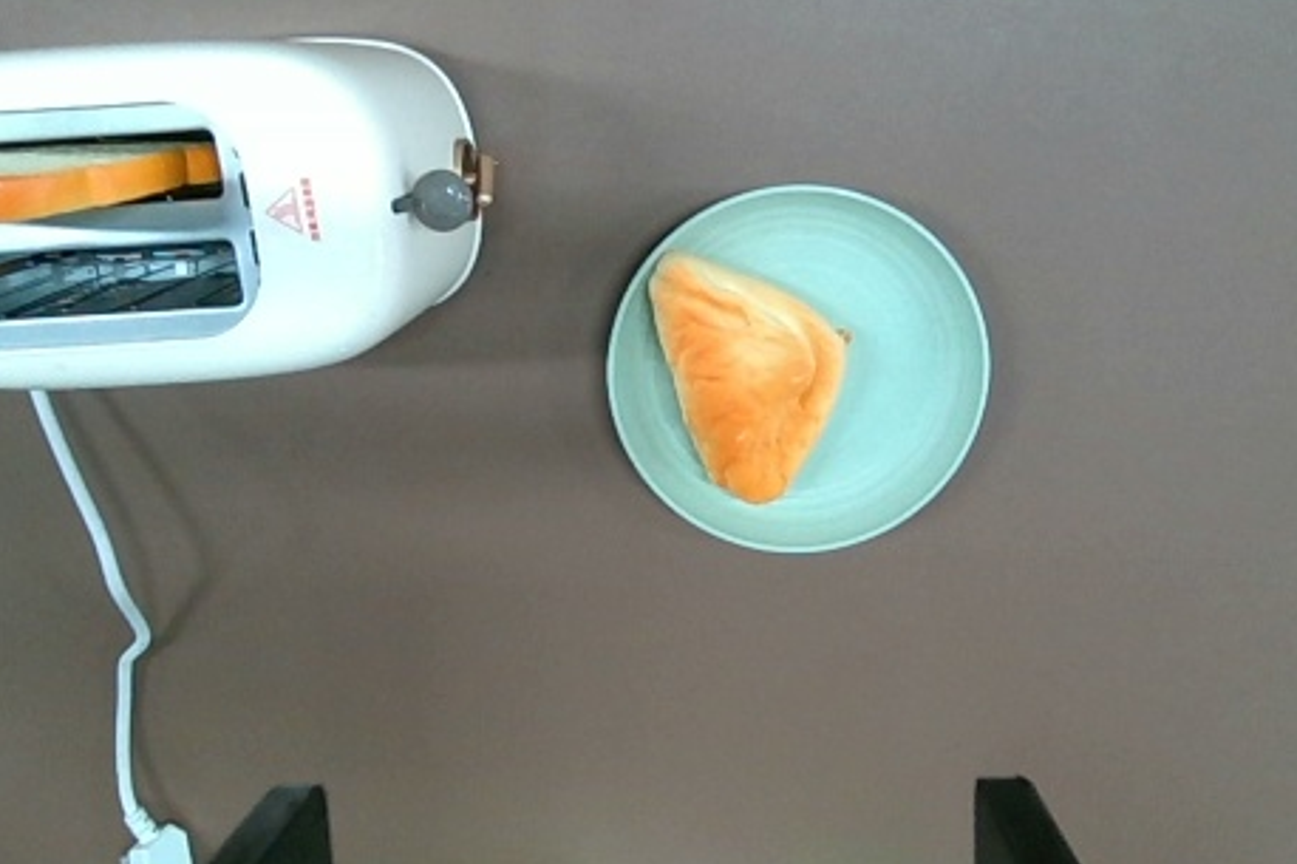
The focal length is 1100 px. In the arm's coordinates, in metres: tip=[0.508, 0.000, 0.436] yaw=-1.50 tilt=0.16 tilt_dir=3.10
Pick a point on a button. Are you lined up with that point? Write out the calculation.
Button: at (443, 202)
Where the gripper would land: (728, 266)
Error right in the image ≈ -0.109 m
Error up in the image ≈ 0.050 m
Image right, in the arm's axes = (cos(yaw), sin(yaw)) = (cos(-1.50), sin(-1.50)) = (0.071, -0.997)
Image up, in the arm's axes = (-sin(yaw), cos(yaw)) = (0.997, 0.071)
Move = error right × image right + error up × image up = -0.109 × (0.071, -0.997) + 0.050 × (0.997, 0.071) = (0.042, 0.112) m
Target = tip + move = (0.508, 0.000) + (0.042, 0.112) = (0.550, 0.112) m
Distance to move = √(0.042² + 0.112²) = 0.120 m
Lined up (within 0.02 m)? 0.120 ≥ 0.02, so no
